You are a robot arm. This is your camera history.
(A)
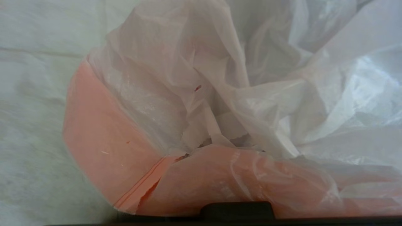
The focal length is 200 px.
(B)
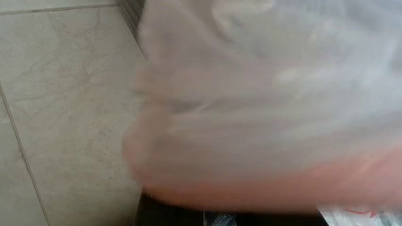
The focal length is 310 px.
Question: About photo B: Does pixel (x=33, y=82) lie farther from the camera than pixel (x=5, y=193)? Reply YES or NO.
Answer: NO.

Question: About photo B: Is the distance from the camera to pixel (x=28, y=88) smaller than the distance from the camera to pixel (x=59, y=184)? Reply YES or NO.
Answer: YES.

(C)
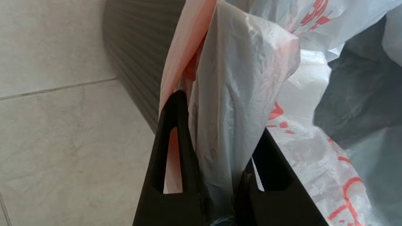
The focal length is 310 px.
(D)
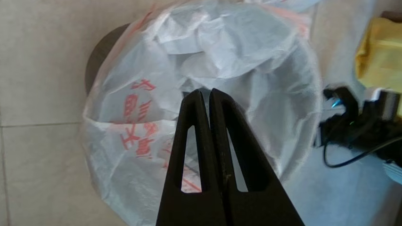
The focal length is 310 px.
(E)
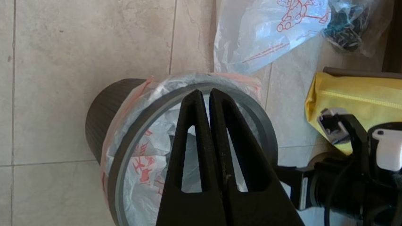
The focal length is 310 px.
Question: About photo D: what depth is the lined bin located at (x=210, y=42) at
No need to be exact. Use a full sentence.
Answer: The distance between the lens and the lined bin located at (x=210, y=42) is 11 inches.

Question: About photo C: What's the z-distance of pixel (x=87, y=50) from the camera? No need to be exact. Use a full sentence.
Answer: Pixel (x=87, y=50) lies at roughly 13 inches from the camera.

